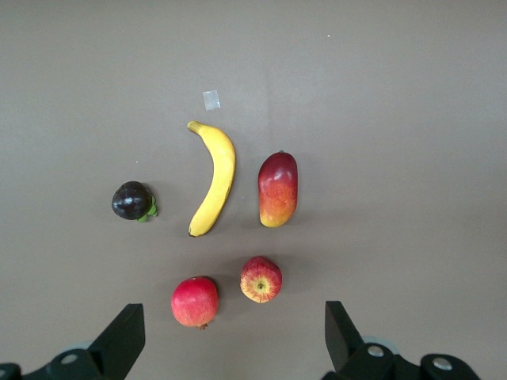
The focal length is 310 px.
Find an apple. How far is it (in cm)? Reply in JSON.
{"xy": [261, 275], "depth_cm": 48.5}
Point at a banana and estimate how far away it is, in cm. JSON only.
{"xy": [220, 148], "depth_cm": 48.4}
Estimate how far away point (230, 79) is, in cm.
49.5
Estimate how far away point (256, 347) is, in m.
0.56
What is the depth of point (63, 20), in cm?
48.5
